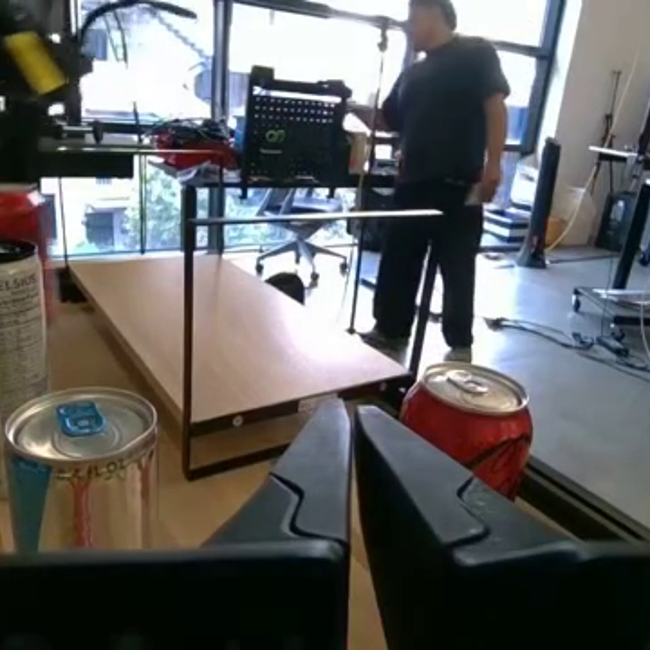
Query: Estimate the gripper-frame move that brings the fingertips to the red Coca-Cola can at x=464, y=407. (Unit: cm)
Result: Right 11.0 cm / down 16.2 cm / forward 30.6 cm
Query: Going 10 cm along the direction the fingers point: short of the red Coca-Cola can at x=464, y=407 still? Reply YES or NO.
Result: YES
